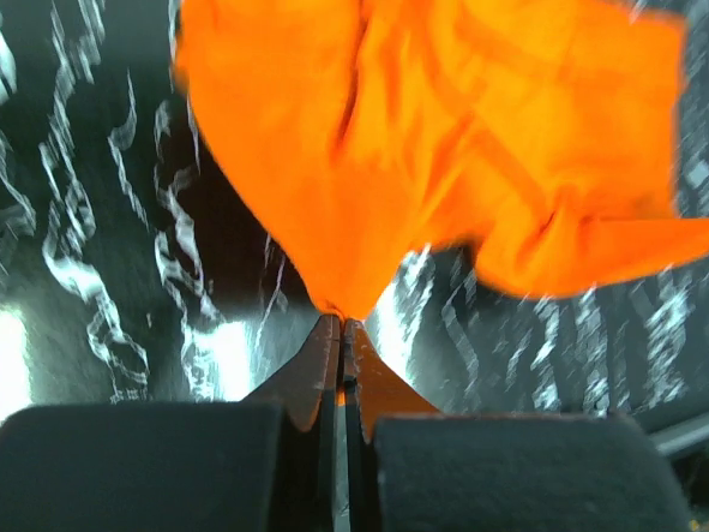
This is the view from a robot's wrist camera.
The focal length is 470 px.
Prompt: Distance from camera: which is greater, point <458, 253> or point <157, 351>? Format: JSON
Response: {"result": "point <458, 253>"}

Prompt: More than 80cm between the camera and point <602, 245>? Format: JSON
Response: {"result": false}

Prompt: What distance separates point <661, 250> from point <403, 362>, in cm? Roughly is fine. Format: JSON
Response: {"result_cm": 23}

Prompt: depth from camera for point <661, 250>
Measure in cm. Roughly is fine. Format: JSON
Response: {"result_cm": 37}

